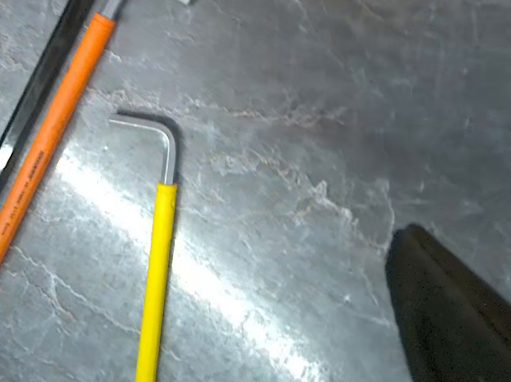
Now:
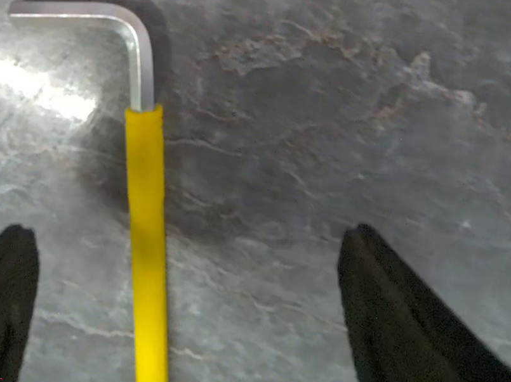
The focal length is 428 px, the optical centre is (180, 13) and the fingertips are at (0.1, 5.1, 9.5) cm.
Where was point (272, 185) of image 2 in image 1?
[233, 247]
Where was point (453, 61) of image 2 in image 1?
[340, 189]
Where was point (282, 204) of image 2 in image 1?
[238, 260]
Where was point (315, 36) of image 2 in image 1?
[264, 160]
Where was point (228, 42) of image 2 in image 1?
[217, 155]
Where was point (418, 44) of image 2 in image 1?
[320, 175]
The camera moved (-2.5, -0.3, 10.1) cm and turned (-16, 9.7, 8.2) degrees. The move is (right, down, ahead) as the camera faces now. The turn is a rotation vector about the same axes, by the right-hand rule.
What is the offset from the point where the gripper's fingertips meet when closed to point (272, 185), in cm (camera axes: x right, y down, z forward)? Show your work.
Same point in image 1: (233, 247)
Lens distortion: small
Corrected for the turn = (233, 247) rotated by (16, -9.7, -8.2) degrees = (180, 104)
Parallax in x = 180 - 272 = -92 px
Pixels from centre = 180 - 180 = 0 px
Depth = (focal length × move right - pixels from centre × move ahead) / parallax = (428 × (-2.5) - 0 × 10.1) / (-92) = (-1070 - 0) / (-92) = -1070 / (-92) = 11.6 cm
Right of the camera ≈ 2.5 cm
Down from the camera ≈ 4.4 cm
From the fingertips = (right, down, depth) - fingertips = (2.5, 4.4, 11.6) - (0.1, 5.1, 9.5) = (2.4, -0.7, 2.1) cm
Would closing now pinch that exact spot? no
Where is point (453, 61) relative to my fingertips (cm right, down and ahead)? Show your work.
Same point in image 1: (340, 189)
Lens distortion: small
Corrected for the turn = (340, 189) rotated by (16, -9.7, -8.2) degrees = (267, 39)
Parallax in x = 267 - 453 = -186 px
Pixels from centre = 267 - 180 = 87 px
Depth = (focal length × move right - pixels from centre × move ahead) / parallax = (428 × (-2.5) - 87 × 10.1) / (-186) = (-1070 - 878.7) / (-186) = -1948.7 / (-186) = 10.5 cm
Right of the camera = (x - centre x) × depth / focal length = (453 - 180) × 10.5 / 428 = 6.7 cm
Down from the camera = (y - centre y) × depth / focal length = (61 - 13) × 10.5 / 428 = 1.2 cm
From the fingertips = (right, down, depth) - fingertips = (6.7, 1.2, 10.5) - (0.1, 5.1, 9.5) = (6.6, -3.9, 1.0) cm
Would closing now pinch that exact spot? no
